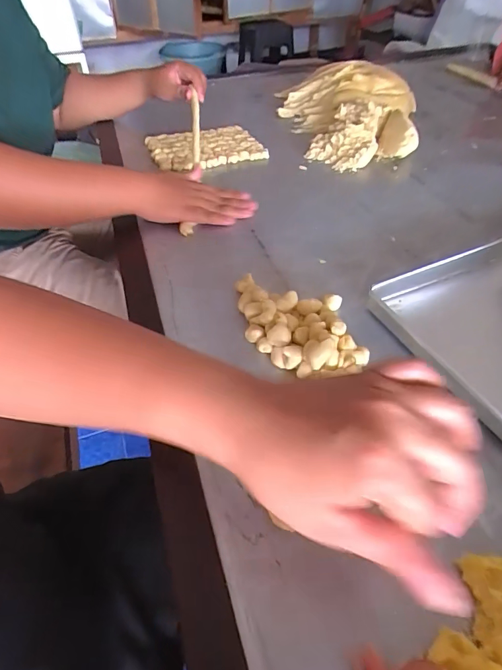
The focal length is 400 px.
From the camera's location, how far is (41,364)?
0.26 m

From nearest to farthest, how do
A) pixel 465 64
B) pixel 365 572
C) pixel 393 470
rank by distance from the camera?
pixel 393 470 < pixel 365 572 < pixel 465 64

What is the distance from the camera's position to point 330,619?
25.7 centimetres

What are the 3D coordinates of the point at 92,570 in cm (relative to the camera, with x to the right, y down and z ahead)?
(-14.0, 20.8, 35.1)

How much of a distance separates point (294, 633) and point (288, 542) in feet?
0.18

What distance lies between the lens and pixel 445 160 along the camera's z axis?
69.8 centimetres

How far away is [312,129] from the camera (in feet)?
2.71

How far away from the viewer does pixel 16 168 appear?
431 mm

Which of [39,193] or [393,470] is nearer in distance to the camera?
[393,470]

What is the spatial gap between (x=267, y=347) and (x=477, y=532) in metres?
0.23

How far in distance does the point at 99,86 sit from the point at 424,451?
92.6 centimetres

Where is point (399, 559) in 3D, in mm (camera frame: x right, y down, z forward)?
(74, 111, 197)

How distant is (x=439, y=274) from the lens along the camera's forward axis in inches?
18.73

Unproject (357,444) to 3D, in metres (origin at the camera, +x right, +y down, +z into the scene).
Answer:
(0.050, 0.051, 0.187)

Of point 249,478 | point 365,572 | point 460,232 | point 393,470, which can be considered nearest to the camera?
point 393,470

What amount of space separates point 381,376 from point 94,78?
887 mm

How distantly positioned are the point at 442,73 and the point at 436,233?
76.1 centimetres

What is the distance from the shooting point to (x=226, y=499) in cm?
30.9

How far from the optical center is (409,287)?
1.523ft

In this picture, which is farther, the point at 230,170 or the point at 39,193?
the point at 230,170

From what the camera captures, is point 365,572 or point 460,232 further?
point 460,232

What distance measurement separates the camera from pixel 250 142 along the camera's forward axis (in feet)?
2.47

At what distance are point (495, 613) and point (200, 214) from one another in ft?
1.71
